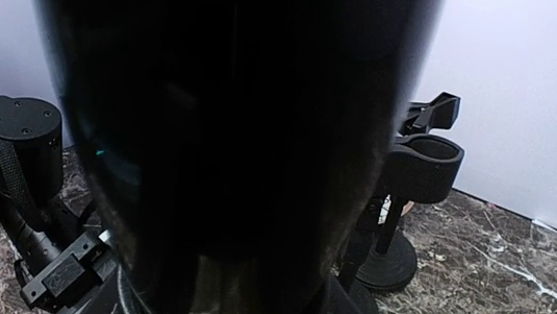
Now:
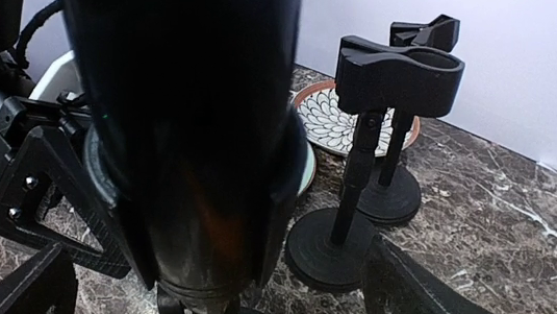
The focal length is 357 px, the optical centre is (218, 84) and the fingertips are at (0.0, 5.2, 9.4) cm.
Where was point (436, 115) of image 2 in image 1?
[435, 200]
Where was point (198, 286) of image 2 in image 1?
out of view
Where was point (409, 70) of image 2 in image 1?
[411, 162]
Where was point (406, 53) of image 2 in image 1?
[408, 143]
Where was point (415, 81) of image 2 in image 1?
[416, 172]
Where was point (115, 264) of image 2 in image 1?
out of view
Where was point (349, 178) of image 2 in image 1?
[348, 256]
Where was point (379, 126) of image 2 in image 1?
[379, 209]
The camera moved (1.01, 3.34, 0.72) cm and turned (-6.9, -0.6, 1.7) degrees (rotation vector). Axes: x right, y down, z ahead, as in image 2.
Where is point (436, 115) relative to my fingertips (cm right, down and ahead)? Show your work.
In image 1: (435, 200)
Lens distortion: too large to triangulate
Estimated depth ≈ 22.7 cm
Right of the camera ≈ 15.9 cm
Down from the camera ≈ 2.3 cm
From the fingertips = (right, down, depth) - fingertips = (15.9, 2.3, 22.7) - (0.0, 5.2, 9.4) = (15.9, -2.9, 13.3) cm
Between the fingers? no
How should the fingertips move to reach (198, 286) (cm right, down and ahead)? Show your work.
In image 1: out of view, so can't triangulate
Estimated depth ≈ 8.2 cm
Right of the camera ≈ -0.5 cm
Down from the camera ≈ 5.2 cm
From the fingertips = (right, down, depth) - fingertips = (-0.5, 5.2, 8.2) - (0.0, 5.2, 9.4) = (-0.5, 0.0, -1.2) cm
Between the fingers? yes
